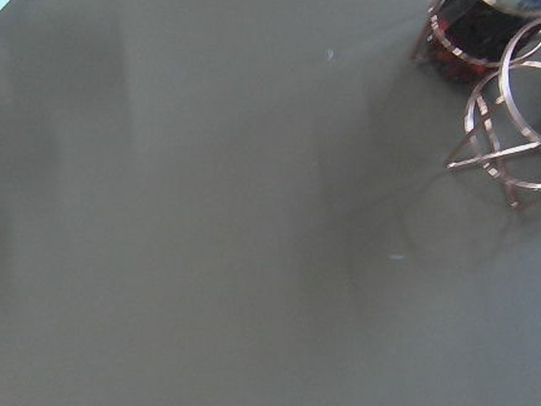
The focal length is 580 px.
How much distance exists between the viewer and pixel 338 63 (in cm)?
42.0

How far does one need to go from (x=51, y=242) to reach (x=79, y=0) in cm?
17.8

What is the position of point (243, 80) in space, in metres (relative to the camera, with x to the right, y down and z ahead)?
(-0.019, -0.087, 0.419)

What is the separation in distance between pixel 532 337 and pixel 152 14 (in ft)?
1.14

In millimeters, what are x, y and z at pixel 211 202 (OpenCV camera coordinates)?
(-40, 0, 399)

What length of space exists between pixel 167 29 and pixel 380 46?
0.15m

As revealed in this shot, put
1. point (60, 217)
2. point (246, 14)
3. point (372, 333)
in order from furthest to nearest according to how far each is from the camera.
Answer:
point (246, 14), point (60, 217), point (372, 333)

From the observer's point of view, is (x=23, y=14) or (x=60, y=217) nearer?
(x=60, y=217)

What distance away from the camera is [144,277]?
15.29 inches

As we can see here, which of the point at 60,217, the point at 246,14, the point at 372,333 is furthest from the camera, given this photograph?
the point at 246,14

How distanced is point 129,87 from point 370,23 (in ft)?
0.59

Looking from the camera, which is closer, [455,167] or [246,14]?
[455,167]

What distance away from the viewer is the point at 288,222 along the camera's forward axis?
0.39 m

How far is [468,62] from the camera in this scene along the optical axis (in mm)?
386

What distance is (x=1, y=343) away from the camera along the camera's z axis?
38.1 centimetres

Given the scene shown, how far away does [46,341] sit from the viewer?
1.248 ft

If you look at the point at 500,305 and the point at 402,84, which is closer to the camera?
the point at 500,305

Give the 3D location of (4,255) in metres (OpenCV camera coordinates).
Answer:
(-0.177, 0.035, 0.394)

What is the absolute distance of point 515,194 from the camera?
0.39 meters

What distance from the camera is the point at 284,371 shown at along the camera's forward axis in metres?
0.37

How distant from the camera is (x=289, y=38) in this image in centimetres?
42.5

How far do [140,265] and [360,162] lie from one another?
0.16m

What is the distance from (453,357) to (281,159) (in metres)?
0.17
